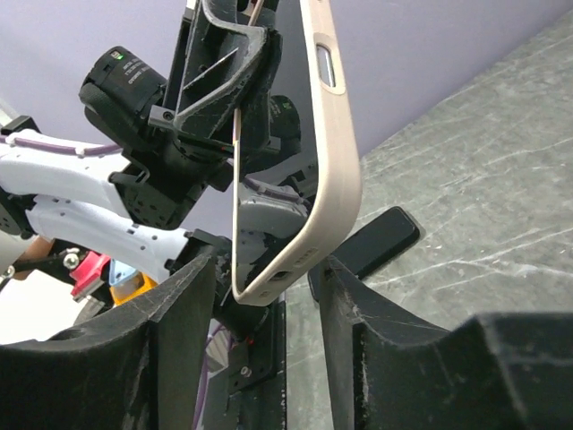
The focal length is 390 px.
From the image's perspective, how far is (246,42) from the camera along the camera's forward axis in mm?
175

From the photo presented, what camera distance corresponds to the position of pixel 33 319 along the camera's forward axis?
2480 millimetres

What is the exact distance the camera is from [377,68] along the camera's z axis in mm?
642

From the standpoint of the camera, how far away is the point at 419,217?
47.4cm

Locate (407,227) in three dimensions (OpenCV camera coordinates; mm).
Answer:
(142, 15, 457)

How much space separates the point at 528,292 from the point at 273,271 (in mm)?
291

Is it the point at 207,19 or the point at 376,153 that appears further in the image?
the point at 376,153

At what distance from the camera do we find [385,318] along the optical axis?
83mm

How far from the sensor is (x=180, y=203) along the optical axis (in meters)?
0.341

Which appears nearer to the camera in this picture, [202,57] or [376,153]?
[202,57]

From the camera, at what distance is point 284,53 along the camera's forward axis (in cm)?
14.8

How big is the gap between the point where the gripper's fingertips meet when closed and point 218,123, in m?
0.091

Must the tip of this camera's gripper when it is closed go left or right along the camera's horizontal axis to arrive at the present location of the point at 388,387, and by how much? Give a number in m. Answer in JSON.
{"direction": "right", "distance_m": 0.021}

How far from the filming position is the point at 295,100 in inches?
4.86

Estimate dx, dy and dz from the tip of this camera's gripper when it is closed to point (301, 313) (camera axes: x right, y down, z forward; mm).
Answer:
(26, 107, 344)

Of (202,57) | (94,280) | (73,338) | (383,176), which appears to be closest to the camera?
(73,338)

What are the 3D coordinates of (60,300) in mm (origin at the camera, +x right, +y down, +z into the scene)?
(-1511, 571, 2563)

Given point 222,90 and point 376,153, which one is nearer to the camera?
point 222,90

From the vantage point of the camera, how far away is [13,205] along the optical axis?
1.477 ft

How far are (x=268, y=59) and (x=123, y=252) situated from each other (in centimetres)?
37.6

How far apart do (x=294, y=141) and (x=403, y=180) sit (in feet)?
1.542

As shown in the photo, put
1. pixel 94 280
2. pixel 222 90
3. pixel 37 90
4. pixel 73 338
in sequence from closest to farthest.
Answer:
1. pixel 73 338
2. pixel 222 90
3. pixel 37 90
4. pixel 94 280

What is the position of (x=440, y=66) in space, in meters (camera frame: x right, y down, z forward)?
(0.255, -0.245, 0.641)

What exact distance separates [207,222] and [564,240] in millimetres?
618

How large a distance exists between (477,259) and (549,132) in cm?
18.1

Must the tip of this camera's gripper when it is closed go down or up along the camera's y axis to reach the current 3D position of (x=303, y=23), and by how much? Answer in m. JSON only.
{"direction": "up", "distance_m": 0.082}

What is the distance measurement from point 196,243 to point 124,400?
1.375 feet
